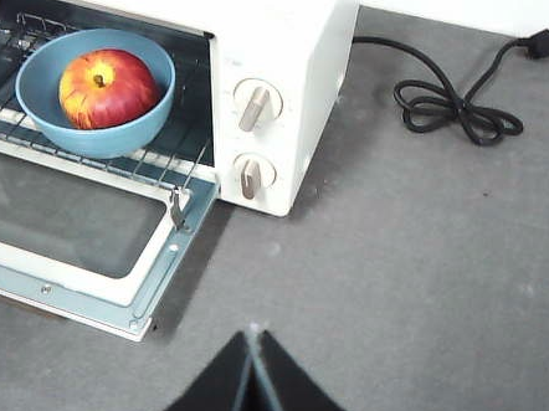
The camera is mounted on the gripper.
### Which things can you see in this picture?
I can see a white toaster oven with its door open, a wire rack, a blue bowl, a red and yellow apple, a black power cord, a grey surface and part of a dark gripper.

### Where along the depth axis is the surface at <538, 175>, counting from the camera, in inches? Digits only.
23.4

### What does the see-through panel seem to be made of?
It seems to be made of glass.

### Quick sanity check: the surface at <92, 87> more than 10 in out from the camera?
yes

### The apple at <109, 88> to the bowl at <37, 94>, how far, in inches? Digits only.
2.9

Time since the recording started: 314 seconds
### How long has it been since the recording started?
314 seconds

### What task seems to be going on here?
Someone or a robot seems to be putting a bowl with an apple into a toaster oven, or taking it out.

### is the camera less than 30 in away from the bowl at <37, 94>
yes

